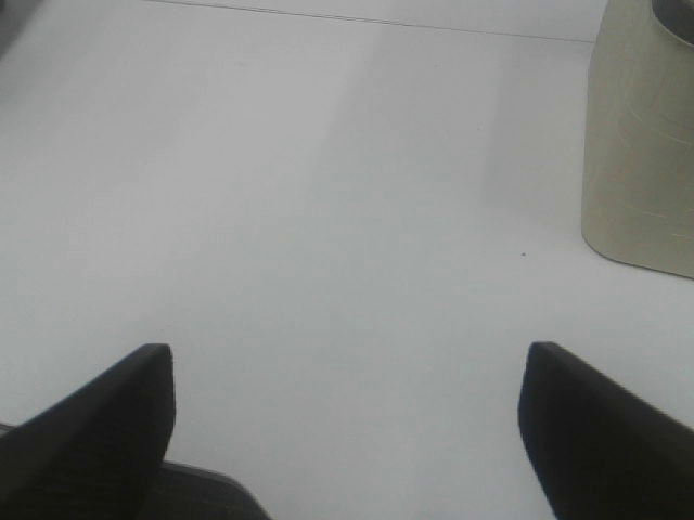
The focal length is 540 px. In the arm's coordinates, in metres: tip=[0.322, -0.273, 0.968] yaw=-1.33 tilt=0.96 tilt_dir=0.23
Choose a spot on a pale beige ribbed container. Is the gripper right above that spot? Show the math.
Pale beige ribbed container: pixel (646, 141)
Where the gripper would land: below the picture
Gap right in the picture ≈ 0.205 m
Gap up in the picture ≈ 0.212 m
Picture right, in the arm's axes = (cos(yaw), sin(yaw)) = (cos(-1.33), sin(-1.33)) = (0.238, -0.971)
Picture up, in the arm's axes = (-sin(yaw), cos(yaw)) = (0.971, 0.238)
Move = gap right * picture right + gap up * picture up = 0.205 * (0.238, -0.971) + 0.212 * (0.971, 0.238) = (0.255, -0.149) m
New position = tip + move = (0.322, -0.273) + (0.255, -0.149) = (0.577, -0.422) m
Length of the move = sqrt(0.255^2 + (-0.149)^2) = 0.295 m
Lined up (within 0.02 m)? 0.295 >= 0.02, so no
